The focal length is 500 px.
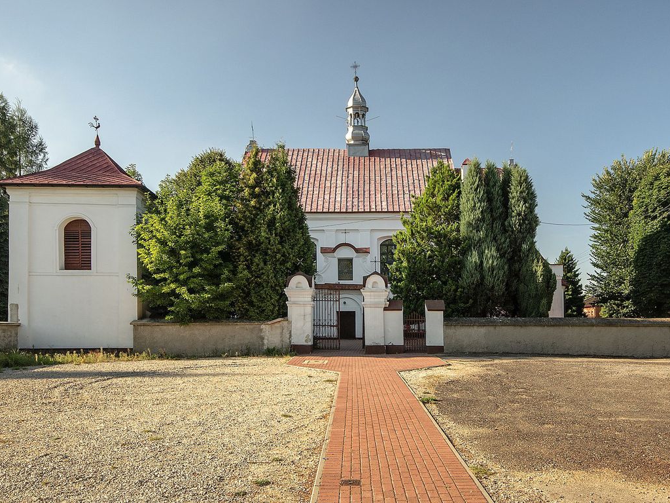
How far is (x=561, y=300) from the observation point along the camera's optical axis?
29.1 meters

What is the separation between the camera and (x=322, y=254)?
1109 inches

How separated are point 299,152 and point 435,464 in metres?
29.0

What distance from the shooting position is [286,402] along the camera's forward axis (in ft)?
29.4

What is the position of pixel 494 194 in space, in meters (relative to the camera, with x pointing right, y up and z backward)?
(6.39, 2.30, -19.93)

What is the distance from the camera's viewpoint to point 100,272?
64.0ft

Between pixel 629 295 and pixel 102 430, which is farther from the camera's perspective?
pixel 629 295

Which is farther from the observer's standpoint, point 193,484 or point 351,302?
point 351,302

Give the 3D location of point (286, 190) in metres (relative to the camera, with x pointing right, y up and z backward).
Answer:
(-1.92, 2.41, -19.54)

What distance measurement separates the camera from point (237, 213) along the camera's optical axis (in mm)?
19063

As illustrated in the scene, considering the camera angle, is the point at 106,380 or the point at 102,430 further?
the point at 106,380

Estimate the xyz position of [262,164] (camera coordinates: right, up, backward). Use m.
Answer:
(-2.92, 3.51, -20.05)

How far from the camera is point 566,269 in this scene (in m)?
34.1

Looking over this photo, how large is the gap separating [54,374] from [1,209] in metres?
18.7

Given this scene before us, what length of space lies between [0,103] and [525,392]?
1431 inches

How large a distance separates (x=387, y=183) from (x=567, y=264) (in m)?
14.4

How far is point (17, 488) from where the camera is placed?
4.94m

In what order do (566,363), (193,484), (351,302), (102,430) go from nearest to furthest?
(193,484) → (102,430) → (566,363) → (351,302)

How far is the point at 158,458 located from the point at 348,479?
2.33m

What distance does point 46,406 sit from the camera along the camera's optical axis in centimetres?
872

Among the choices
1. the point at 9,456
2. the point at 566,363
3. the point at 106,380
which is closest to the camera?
the point at 9,456

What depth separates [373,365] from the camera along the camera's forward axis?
14.4 metres

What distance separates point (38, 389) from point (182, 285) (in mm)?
6994
